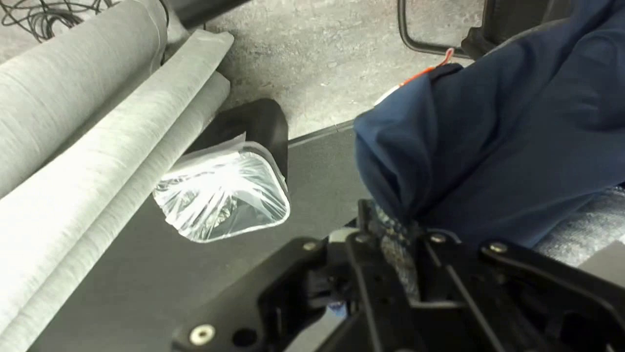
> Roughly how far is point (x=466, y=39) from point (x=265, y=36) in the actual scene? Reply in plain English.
Estimated: 703 millimetres.
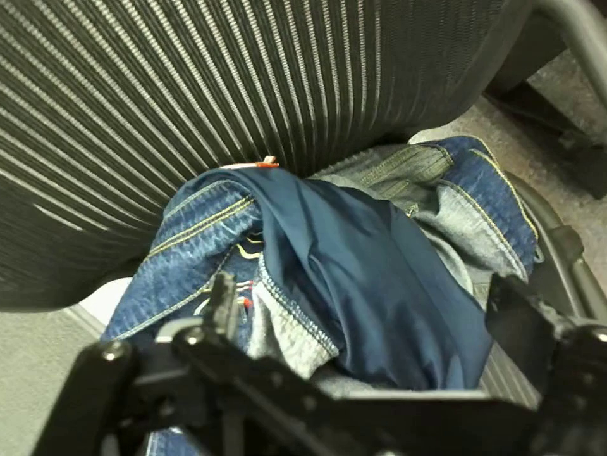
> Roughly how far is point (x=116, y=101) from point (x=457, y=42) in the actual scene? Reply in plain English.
Estimated: 210 millimetres.
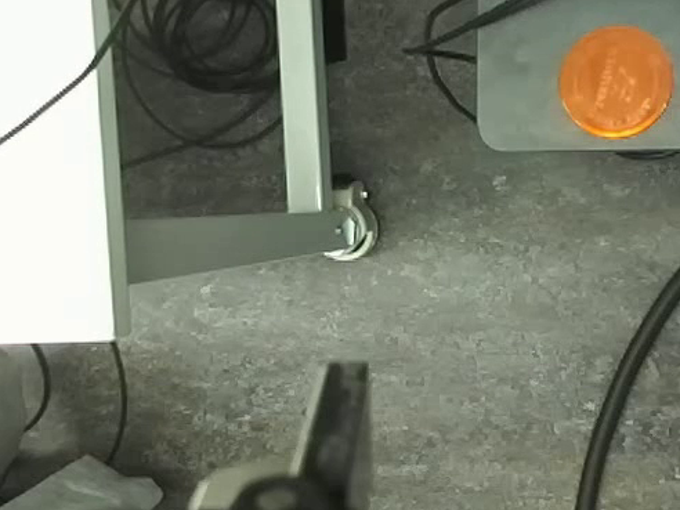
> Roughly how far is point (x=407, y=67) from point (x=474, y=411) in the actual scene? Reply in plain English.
Estimated: 492 millimetres.
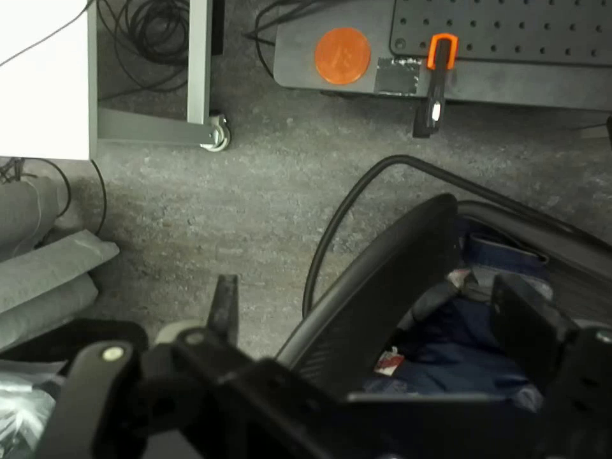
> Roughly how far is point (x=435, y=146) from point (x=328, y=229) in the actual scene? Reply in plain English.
Estimated: 369 millimetres.
